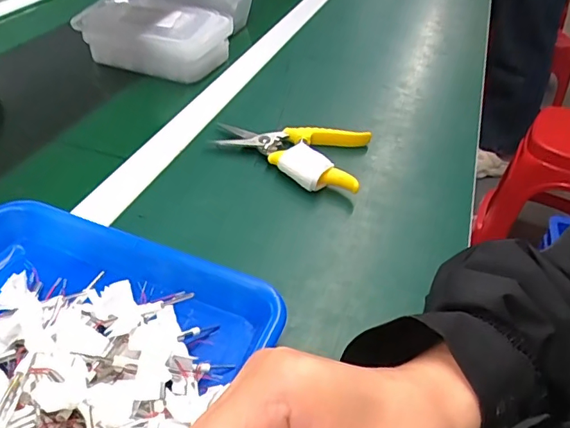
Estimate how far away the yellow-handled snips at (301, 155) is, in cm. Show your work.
Edge pixels: (212, 141), (366, 146)
Physical span: about 15.8 cm
Span in the image = sqrt((366 - 212)^2 + (146 - 141)^2) = 154 px
Focal length: about 480 px
Depth = focal length * physical span / span in the image = 480 * 15.8 / 154 = 49.2 cm
